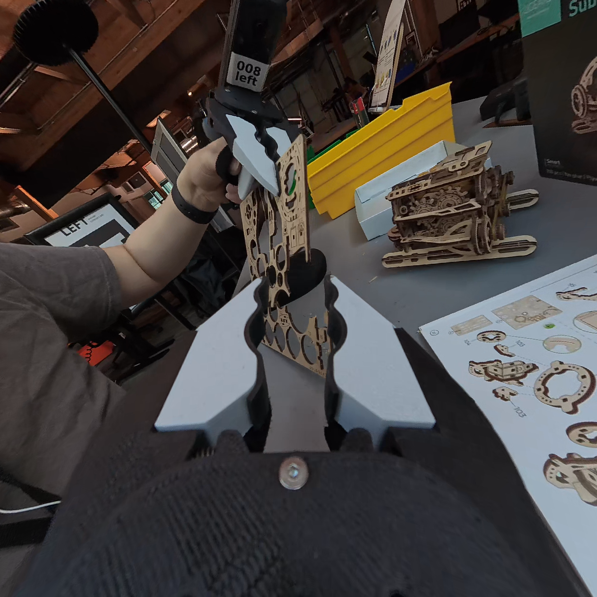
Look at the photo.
Prompt: Camera-to-point at (347,273) range? Tell me briefly.
Response: It's about 13.8in away.

Prompt: The point at (293,252) and the point at (31,252): which of them is farther from the lens? Tell me briefly.
Response: the point at (31,252)

Prompt: Please report the distance between the lens and the point at (586,235). Tell me briefly.
Response: 7.7in or so.

Prompt: how far away is the point at (450,426) from the camera in this shot
Tell me briefly.
Response: Maybe 2.4in.

Prompt: Depth reading at the point at (305,10)? Tell me briefly.
Response: It's 194.8in away.

Prompt: At what distance from the camera does the point at (474,125) appear? Tell me briefly.
Response: That's 20.1in.

